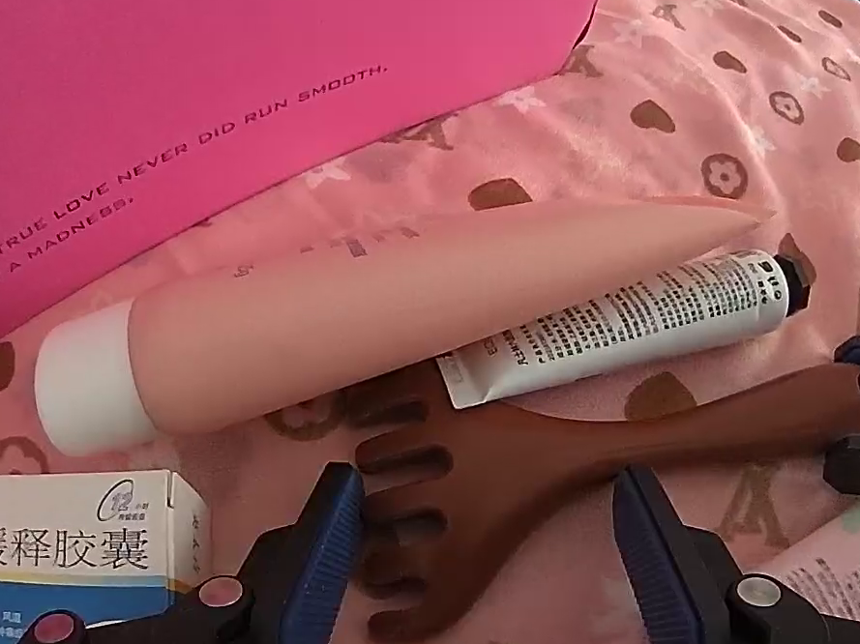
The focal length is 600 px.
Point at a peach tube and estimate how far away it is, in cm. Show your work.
Position in the image: (392, 312)
Edge pixels: (381, 244), (410, 364)
Size in pixels = √((410 - 381)² + (364 - 244)²) = 123 px
Real size ≈ 2.4 cm
Depth = focal length · real size / size in pixels = 600 · 2.4 / 123 = 11.7 cm
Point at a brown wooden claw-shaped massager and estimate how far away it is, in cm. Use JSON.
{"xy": [585, 449], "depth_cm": 12.4}
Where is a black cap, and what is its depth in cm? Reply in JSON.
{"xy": [796, 285], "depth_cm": 14.7}
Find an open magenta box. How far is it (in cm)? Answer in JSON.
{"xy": [150, 51], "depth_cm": 10.7}
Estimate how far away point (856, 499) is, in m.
0.132
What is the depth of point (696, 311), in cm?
13.7
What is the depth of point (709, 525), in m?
0.127
